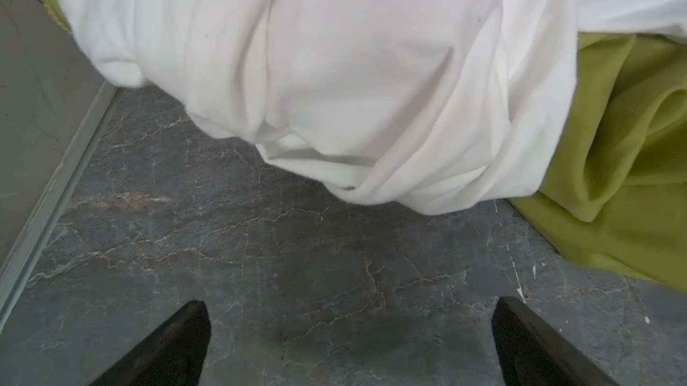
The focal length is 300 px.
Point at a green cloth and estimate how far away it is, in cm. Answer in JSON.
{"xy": [658, 200], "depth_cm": 11.7}
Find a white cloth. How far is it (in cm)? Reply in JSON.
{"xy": [357, 32], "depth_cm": 7.8}
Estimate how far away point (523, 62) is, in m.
0.12
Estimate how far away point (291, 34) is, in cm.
8.2
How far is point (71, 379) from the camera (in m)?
0.15
